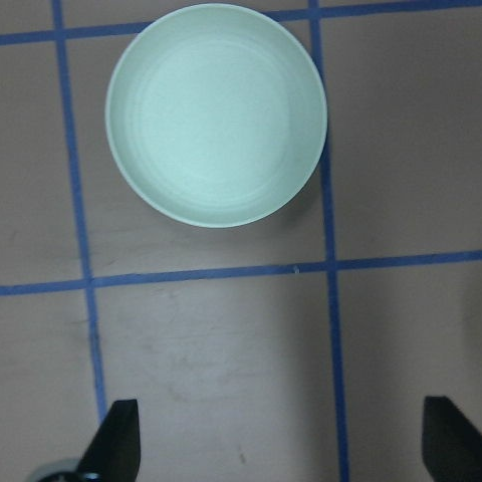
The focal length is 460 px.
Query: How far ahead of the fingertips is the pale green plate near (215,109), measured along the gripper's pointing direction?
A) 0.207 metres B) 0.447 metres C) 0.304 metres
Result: C
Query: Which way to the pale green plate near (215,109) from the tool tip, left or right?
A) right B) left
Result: B
